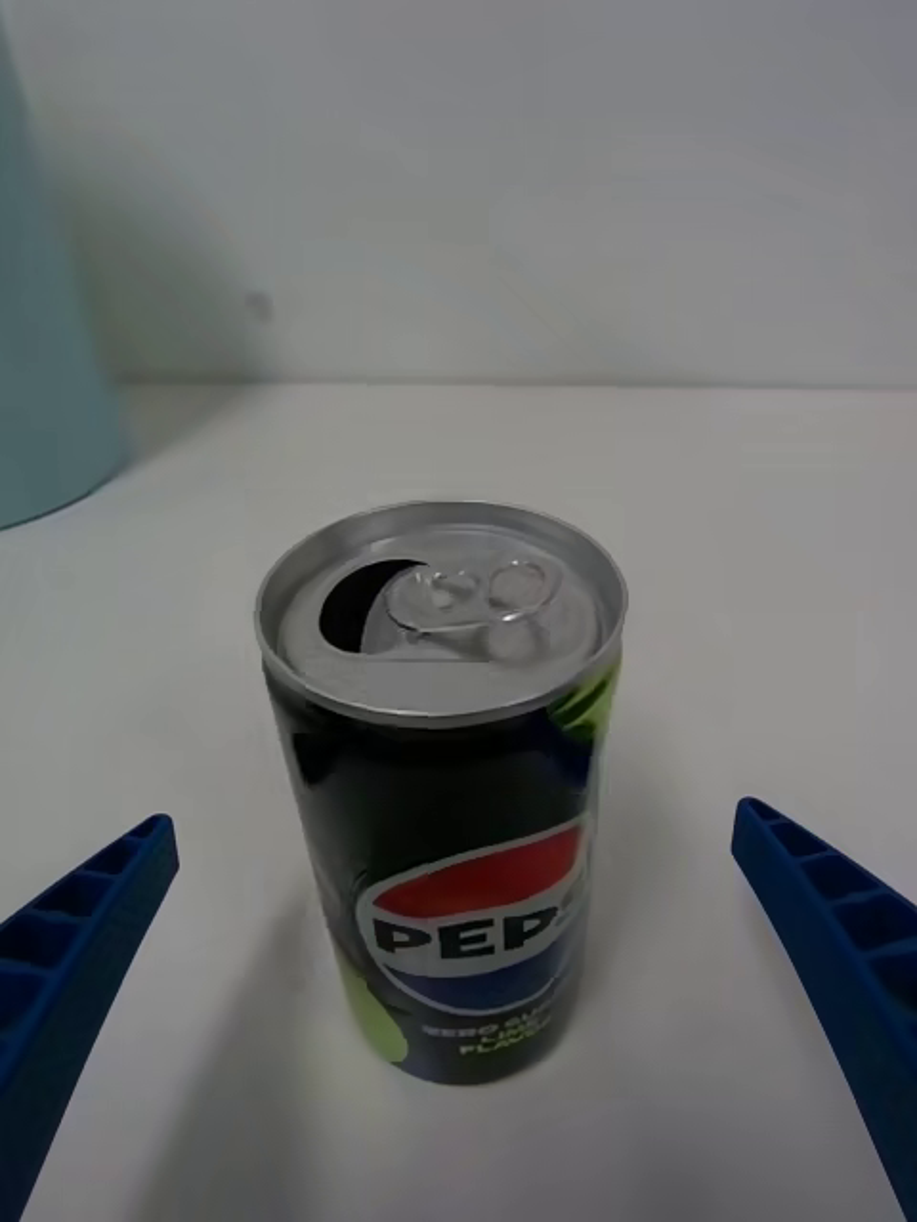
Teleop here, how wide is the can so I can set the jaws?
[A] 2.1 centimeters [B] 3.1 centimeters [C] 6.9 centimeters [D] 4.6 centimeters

D

